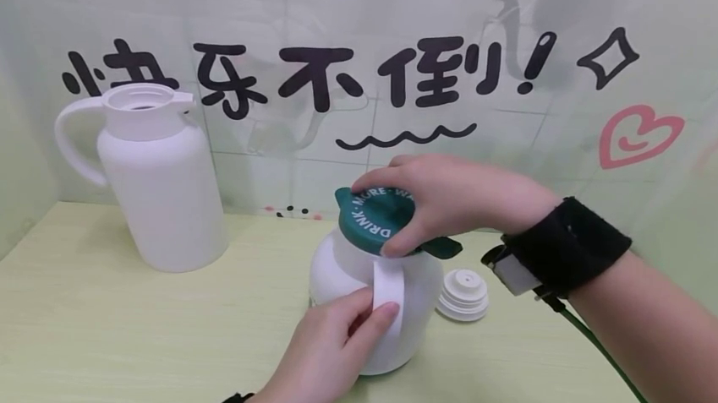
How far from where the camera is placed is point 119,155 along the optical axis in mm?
482

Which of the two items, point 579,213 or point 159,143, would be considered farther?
point 159,143

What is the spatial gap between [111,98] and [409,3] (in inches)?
14.05

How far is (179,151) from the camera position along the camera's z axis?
50.1cm

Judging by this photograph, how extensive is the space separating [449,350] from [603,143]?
0.404 meters

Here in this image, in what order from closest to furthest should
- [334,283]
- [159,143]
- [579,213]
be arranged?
[579,213] < [334,283] < [159,143]

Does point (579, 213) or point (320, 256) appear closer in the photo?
point (579, 213)

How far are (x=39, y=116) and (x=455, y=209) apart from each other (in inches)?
24.36

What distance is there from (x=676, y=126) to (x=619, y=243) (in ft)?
1.491

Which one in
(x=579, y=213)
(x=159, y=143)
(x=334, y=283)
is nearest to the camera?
(x=579, y=213)

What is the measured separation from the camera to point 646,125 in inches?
22.80

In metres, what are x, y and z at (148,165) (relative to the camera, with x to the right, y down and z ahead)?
(-0.255, -0.049, 0.492)

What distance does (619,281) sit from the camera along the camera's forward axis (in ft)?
0.832

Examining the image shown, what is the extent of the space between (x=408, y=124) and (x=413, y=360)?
13.95 inches

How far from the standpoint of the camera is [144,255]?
575 millimetres

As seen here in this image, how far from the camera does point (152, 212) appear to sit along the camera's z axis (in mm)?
527

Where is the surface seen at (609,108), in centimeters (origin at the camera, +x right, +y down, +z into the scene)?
(34.7, -14.1, 56.2)

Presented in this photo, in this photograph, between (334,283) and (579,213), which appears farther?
(334,283)

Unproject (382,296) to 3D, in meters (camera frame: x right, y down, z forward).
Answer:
(0.020, 0.089, 0.339)

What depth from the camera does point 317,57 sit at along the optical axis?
510 mm

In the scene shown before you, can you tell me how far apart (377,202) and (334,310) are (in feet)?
0.391

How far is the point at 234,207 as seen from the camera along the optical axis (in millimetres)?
705

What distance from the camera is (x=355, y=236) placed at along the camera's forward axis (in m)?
0.359
